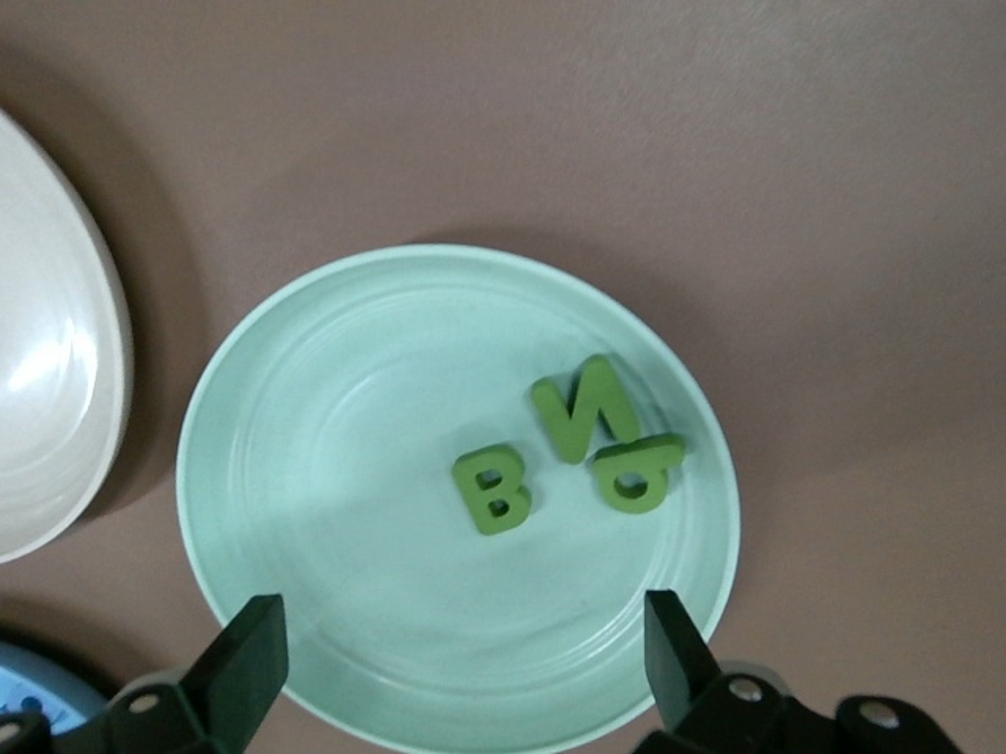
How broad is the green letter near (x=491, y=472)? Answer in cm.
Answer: 2.3 cm
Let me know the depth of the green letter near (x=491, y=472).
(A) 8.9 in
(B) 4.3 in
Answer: (A) 8.9 in
